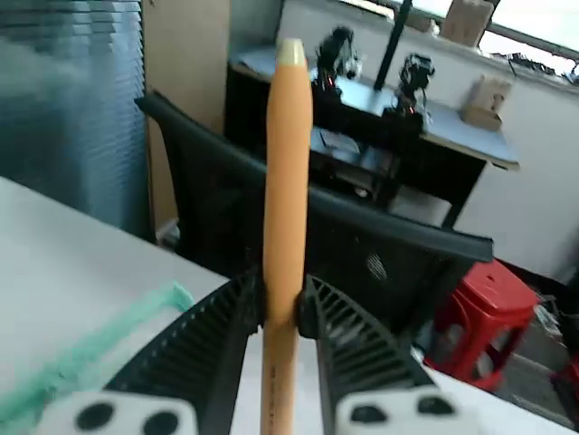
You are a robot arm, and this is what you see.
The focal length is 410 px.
Operator: Find the depth of the spot at (542, 177). In m, please. Leave out the unit.
Robot: 2.0
Operator: Camera distance of the orange pen at (287, 155), in m? Leave out the unit.
Robot: 0.1
Operator: Under 0.09 m from the camera, the spot at (286, 346)? (Y/N)
Robot: N
Operator: How far into the scene is the spot at (106, 97), counting from the camera, in m? Leave out the unit.
Robot: 1.1
Operator: distance from camera to the spot at (325, 65), in m? Leave out the unit.
Robot: 1.3
